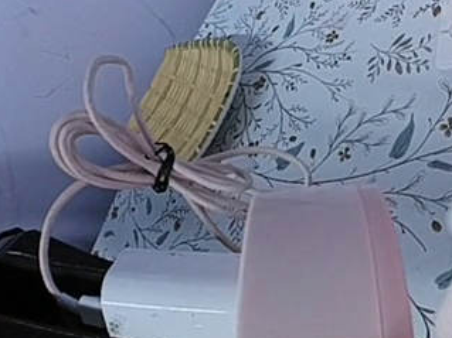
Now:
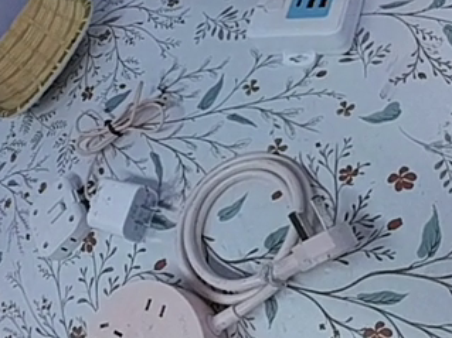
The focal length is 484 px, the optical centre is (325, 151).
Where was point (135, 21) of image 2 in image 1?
[292, 64]
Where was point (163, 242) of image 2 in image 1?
hidden
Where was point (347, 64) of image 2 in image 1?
out of view
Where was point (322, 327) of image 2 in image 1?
out of view
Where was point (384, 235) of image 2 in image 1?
out of view
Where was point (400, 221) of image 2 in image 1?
out of view
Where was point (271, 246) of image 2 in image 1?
out of view
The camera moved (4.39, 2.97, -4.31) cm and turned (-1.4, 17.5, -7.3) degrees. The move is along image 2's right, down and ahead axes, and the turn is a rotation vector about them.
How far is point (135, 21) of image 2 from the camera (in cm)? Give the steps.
In image 1: (292, 64)
Lens distortion: too large to triangulate
Estimated depth ≈ 46.8 cm
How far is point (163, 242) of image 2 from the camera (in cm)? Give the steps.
In image 1: hidden, so can't triangulate
Estimated depth ≈ 33.4 cm
